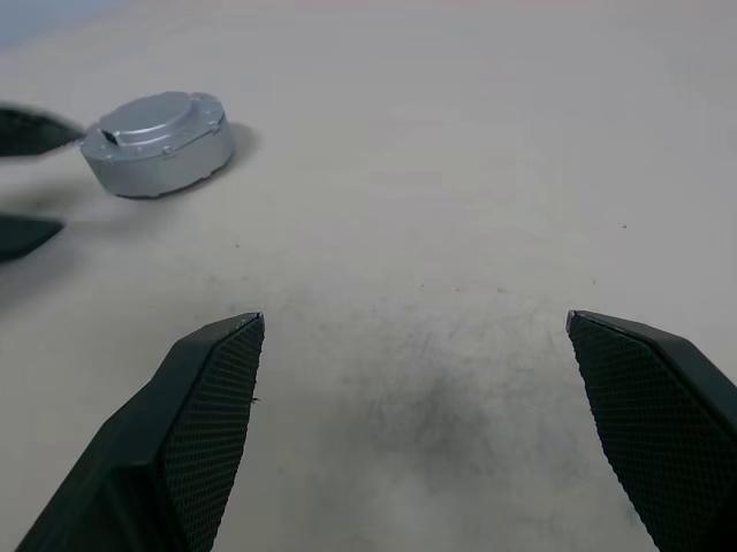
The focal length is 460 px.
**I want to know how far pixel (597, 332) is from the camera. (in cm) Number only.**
9.1

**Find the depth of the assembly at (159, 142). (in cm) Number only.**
24.6

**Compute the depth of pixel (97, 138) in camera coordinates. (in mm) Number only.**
255

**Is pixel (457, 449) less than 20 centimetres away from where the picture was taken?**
yep

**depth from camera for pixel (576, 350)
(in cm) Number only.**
10.0

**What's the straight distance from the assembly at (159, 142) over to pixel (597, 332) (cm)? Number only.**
23.8

